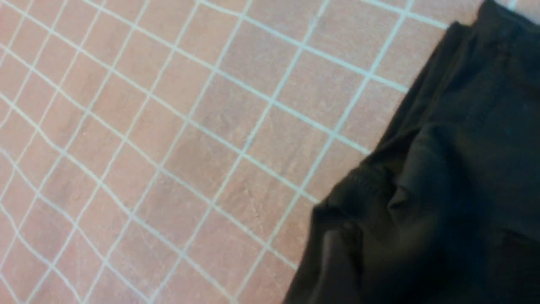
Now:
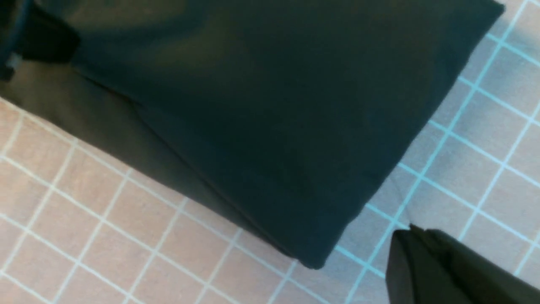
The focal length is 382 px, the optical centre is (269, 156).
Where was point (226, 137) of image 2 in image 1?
out of view
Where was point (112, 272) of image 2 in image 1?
out of view
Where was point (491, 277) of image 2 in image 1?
on the gripper
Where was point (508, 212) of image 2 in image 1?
out of view
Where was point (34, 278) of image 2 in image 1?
out of view
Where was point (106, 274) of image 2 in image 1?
out of view
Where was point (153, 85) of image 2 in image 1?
out of view
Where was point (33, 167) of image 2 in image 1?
out of view
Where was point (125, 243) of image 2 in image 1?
out of view
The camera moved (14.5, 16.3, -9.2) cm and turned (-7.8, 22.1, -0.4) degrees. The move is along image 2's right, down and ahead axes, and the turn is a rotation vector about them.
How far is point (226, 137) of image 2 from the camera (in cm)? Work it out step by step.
Same point in image 1: out of view, so can't triangulate
Depth: about 27.9 cm
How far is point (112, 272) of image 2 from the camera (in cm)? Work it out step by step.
Same point in image 1: out of view, so can't triangulate
Depth: about 29.8 cm
